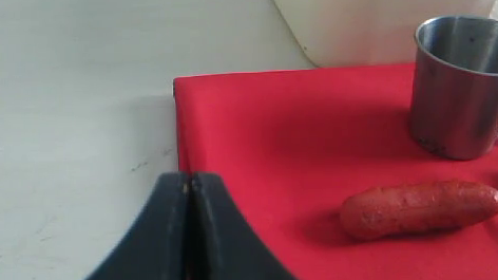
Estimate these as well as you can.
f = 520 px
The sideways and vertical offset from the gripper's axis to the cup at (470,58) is 20.4 cm right and 5.4 cm down.
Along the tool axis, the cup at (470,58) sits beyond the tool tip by 26.1 cm.
